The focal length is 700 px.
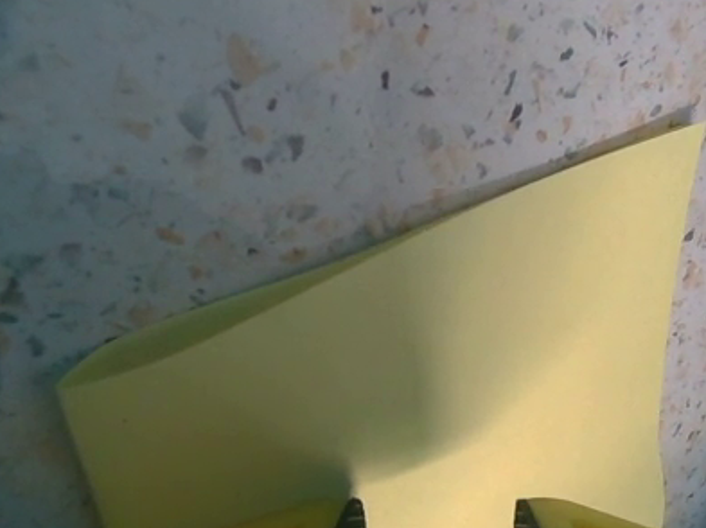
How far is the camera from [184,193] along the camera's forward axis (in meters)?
0.07

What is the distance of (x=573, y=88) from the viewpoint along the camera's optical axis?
0.09 meters

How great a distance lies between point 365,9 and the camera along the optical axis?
0.07m

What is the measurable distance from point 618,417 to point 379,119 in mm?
80

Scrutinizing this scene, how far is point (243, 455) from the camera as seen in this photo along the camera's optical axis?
0.08 metres

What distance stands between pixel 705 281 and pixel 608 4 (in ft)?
0.21

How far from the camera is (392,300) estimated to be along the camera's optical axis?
0.08 m

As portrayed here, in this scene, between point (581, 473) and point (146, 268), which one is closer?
point (146, 268)

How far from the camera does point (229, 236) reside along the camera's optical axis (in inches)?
2.75

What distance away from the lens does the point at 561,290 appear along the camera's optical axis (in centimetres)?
10.1

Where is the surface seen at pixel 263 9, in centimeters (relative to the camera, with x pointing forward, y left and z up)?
(6.4, 0.8, 2.3)

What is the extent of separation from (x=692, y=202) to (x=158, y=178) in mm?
91

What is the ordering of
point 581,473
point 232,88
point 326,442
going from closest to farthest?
point 232,88, point 326,442, point 581,473

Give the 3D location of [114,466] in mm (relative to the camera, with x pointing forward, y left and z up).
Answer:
(70, 23, -20)

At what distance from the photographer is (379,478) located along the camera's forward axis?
0.305 feet

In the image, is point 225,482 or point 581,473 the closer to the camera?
point 225,482

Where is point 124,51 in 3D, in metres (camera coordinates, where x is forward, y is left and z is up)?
(0.059, 0.018, 0.017)

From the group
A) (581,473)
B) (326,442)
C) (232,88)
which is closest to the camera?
(232,88)

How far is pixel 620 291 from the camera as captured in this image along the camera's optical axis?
11.1 centimetres

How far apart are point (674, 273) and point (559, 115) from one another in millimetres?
47

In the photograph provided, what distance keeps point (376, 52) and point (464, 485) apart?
0.07 m

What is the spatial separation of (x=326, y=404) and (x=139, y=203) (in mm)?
33
